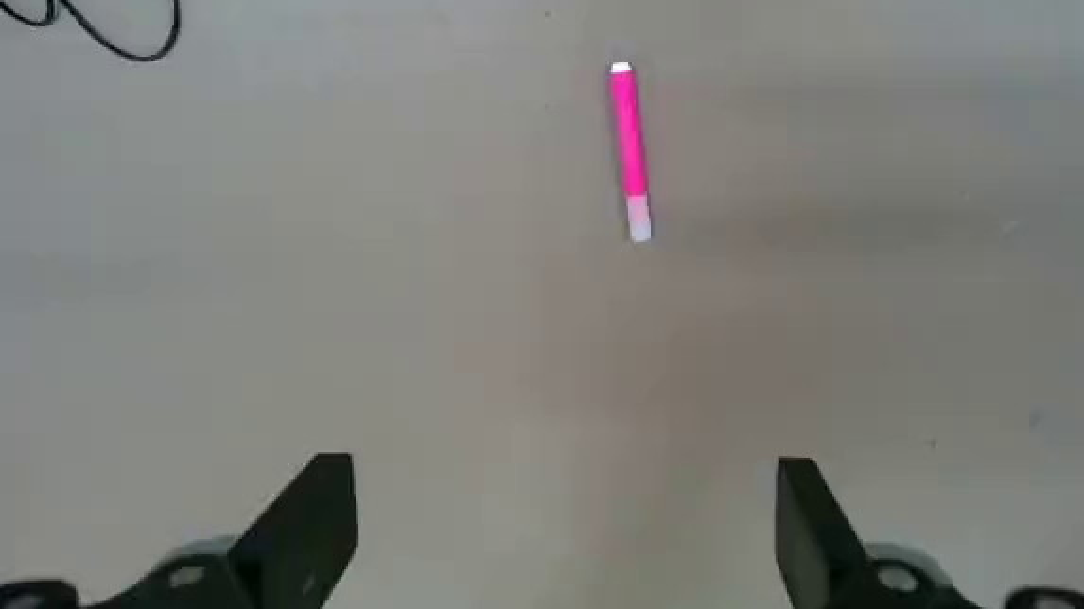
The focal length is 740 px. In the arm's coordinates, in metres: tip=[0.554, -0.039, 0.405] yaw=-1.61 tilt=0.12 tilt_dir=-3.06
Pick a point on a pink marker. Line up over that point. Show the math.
Pink marker: at (629, 150)
Spot straight below the gripper: (599, 168)
Gap right in the picture ≈ 0.021 m
Gap up in the picture ≈ 0.016 m
Picture right, in the arm's axes = (cos(yaw), sin(yaw)) = (cos(-1.61), sin(-1.61)) = (-0.039, -0.999)
Picture up, in the arm's axes = (-sin(yaw), cos(yaw)) = (0.999, -0.039)
Move = gap right × picture right + gap up × picture up = 0.021 × (-0.039, -0.999) + 0.016 × (0.999, -0.039) = (0.015, -0.022) m
Goal = tip + move = (0.554, -0.039) + (0.015, -0.022) = (0.569, -0.061) m
Distance to move = √(0.015² + (-0.022)²) = 0.027 m
Lined up before moving (within 0.02 m)? 0.027 ≥ 0.02, so no
